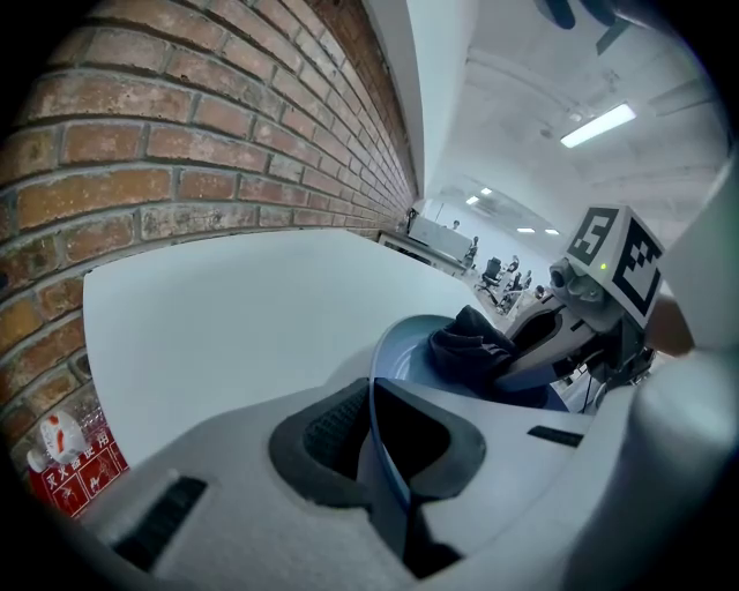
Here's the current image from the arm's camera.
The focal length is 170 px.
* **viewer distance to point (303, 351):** 15.8 cm
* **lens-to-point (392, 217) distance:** 168.9 cm
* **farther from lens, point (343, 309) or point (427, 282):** point (427, 282)
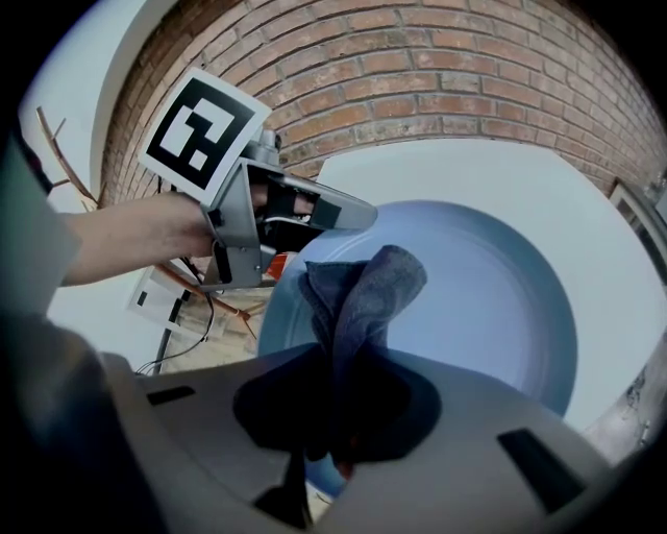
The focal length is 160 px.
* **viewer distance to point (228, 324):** 114.2 cm
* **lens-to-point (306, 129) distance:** 35.2 cm
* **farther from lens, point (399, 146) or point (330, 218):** point (399, 146)
